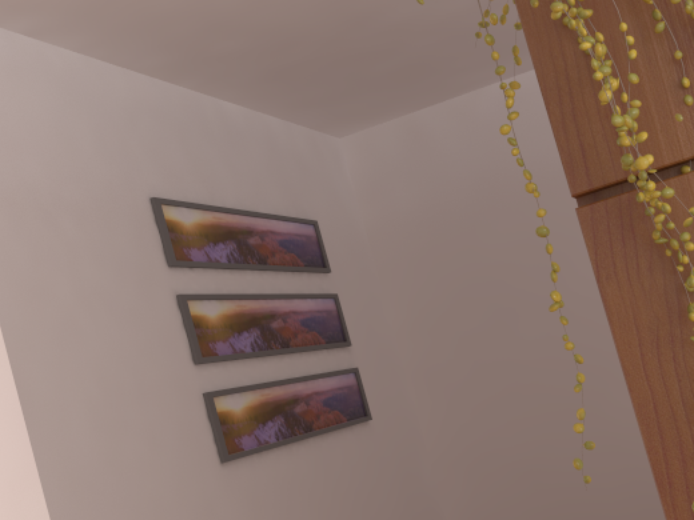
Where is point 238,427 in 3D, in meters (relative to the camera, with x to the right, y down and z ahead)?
(-0.38, 0.60, 4.25)

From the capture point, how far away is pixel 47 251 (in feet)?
11.7

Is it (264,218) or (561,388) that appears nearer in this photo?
(264,218)

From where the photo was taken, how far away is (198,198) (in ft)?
14.9

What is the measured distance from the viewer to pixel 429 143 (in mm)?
5988

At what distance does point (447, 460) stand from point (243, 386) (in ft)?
6.01

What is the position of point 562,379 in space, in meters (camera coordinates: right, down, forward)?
(1.05, 0.58, 5.70)

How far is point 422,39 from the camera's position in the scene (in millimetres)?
4865

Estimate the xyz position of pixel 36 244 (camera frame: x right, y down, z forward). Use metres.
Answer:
(-0.89, -0.04, 3.53)

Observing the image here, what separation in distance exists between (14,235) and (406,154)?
9.51 ft

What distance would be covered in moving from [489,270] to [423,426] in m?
0.86

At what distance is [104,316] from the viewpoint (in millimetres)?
3727

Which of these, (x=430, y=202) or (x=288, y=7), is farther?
(x=430, y=202)

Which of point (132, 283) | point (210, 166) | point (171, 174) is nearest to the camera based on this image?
point (132, 283)

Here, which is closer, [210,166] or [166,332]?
[166,332]

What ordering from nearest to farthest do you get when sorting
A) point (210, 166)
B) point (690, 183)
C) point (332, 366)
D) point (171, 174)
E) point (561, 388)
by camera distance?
point (690, 183) < point (171, 174) < point (210, 166) < point (332, 366) < point (561, 388)

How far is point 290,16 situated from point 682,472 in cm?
348

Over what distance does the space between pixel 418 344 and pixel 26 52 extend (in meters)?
2.77

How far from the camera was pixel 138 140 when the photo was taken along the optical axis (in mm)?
4256

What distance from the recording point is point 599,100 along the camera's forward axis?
97cm

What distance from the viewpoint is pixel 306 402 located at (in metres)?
4.82

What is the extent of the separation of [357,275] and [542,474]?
134cm

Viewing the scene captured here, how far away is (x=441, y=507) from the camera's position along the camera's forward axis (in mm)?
5883
